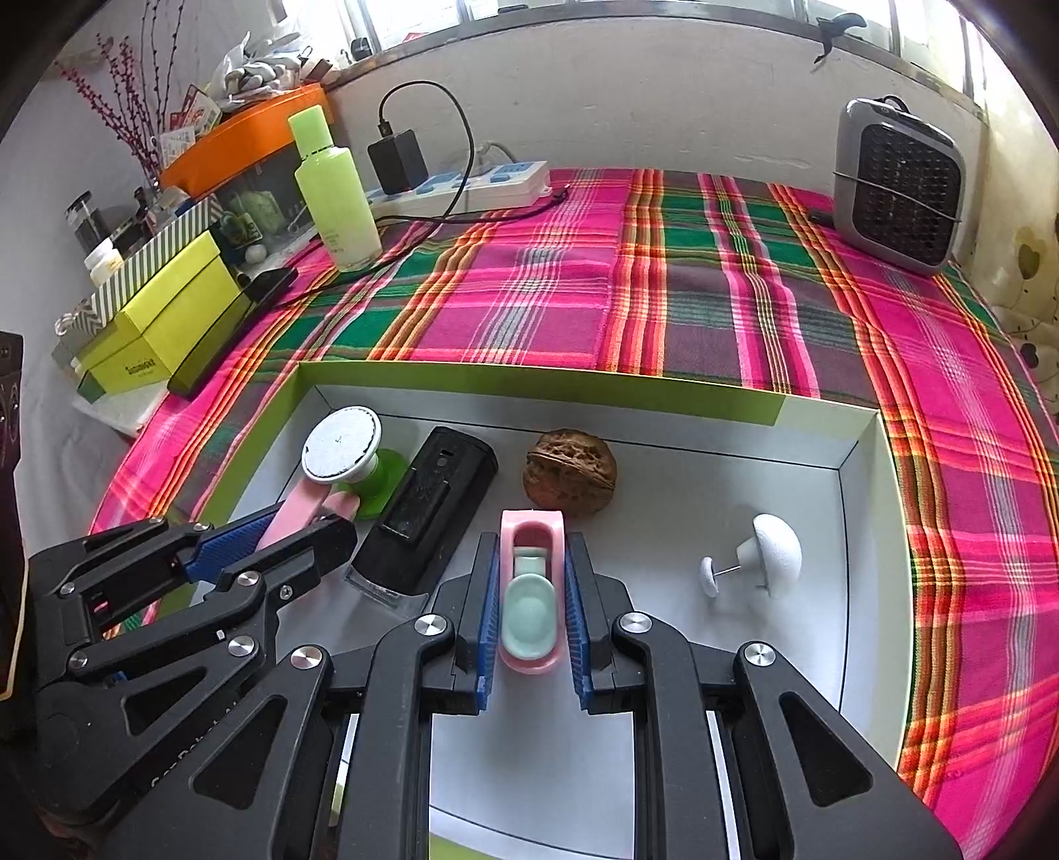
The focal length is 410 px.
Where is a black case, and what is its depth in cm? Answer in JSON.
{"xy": [431, 510], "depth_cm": 12.6}
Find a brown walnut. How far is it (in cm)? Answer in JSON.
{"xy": [571, 478], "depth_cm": 12.4}
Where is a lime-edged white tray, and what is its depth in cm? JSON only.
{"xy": [861, 477], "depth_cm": 10.4}
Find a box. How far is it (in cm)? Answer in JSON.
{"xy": [530, 387], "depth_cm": 14.3}
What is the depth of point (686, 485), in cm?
13.6
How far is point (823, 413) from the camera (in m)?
0.107
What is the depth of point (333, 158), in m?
0.235
